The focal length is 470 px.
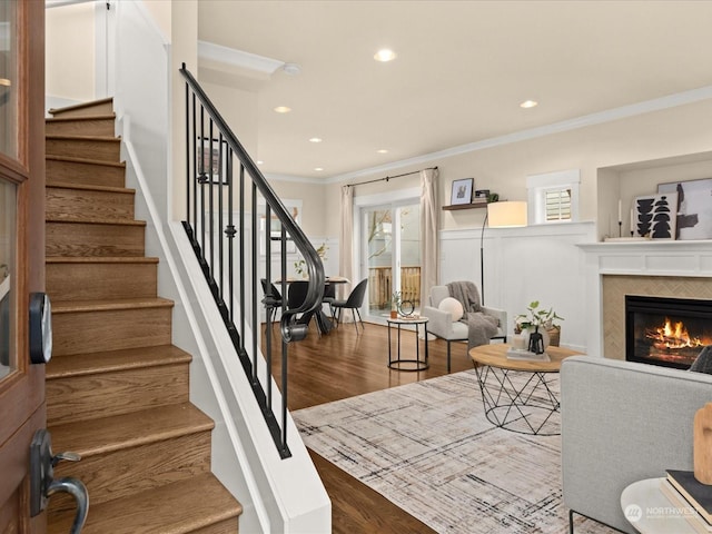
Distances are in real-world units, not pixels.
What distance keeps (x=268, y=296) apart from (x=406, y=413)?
2.33 metres

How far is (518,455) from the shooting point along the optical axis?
2744 mm

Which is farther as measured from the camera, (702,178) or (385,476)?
(702,178)

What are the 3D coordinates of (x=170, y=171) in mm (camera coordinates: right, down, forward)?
(-868, -446, 2219)

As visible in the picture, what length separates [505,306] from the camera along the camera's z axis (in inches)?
241

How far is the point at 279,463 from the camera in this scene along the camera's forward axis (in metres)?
1.37

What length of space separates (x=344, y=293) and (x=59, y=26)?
5653 millimetres

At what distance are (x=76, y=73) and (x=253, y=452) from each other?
4.32 metres

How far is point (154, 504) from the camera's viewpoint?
1.41m

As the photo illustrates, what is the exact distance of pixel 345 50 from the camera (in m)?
3.55

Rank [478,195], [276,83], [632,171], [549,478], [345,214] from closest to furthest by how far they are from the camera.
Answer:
1. [549,478]
2. [276,83]
3. [632,171]
4. [478,195]
5. [345,214]

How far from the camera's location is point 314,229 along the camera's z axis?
918 cm

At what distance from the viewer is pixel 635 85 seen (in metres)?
4.25

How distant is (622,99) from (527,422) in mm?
3376

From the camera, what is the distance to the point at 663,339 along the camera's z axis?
194 inches

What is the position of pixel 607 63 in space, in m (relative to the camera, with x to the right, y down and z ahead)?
(2.01, -1.62, 3.78)

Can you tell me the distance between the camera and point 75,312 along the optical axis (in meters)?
1.78

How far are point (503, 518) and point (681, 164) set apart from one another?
4.43m

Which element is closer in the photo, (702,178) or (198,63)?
(198,63)

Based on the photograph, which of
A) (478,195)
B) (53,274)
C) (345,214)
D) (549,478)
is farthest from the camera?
(345,214)

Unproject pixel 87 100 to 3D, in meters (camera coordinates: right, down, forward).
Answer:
(-2.47, -1.53, 4.35)

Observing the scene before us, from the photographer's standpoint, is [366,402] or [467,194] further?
[467,194]

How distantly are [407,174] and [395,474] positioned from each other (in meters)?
5.63
